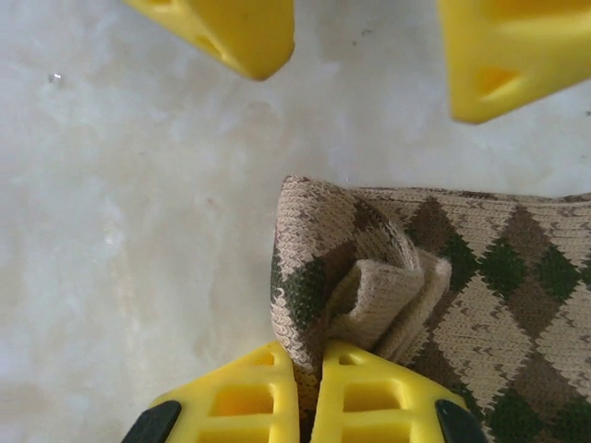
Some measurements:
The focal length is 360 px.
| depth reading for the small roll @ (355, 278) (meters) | 0.09 |
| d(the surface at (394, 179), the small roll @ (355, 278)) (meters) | 0.04 |
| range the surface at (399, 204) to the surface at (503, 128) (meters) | 0.05 |
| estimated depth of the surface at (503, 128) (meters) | 0.12 |
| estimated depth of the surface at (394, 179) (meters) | 0.12 |
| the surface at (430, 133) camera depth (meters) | 0.12 |
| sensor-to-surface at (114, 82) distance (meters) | 0.12 |
